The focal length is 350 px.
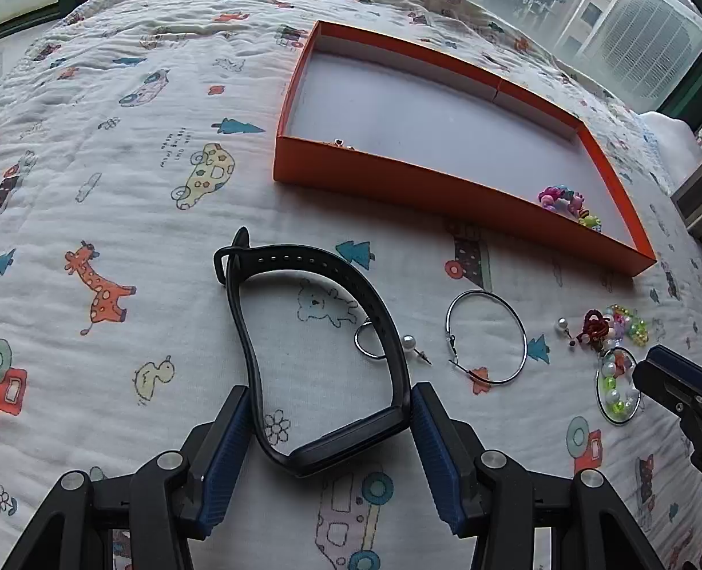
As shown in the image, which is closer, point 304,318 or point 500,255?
point 304,318

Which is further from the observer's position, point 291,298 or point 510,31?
point 510,31

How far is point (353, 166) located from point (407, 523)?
161 millimetres

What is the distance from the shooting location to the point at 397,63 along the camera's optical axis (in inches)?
10.90

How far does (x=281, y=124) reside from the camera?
0.515 ft

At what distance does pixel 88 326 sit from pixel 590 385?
10.26 inches

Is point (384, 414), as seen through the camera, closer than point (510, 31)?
Yes

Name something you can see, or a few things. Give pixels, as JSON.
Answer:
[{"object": "black watch band", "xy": [314, 349]}]

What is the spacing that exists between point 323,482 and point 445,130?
245 millimetres

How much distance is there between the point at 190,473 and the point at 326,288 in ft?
0.33

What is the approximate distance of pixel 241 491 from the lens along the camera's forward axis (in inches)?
4.15

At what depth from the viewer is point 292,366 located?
0.439 feet

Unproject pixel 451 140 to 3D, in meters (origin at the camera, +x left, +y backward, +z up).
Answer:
(-0.076, -0.240, 0.108)

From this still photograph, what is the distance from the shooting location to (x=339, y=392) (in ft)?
0.44

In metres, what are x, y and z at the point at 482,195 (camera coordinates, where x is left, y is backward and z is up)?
(-0.071, -0.177, 0.048)

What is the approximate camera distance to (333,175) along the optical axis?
0.17m

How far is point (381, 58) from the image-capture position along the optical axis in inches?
10.76

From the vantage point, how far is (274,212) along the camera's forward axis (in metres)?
0.17
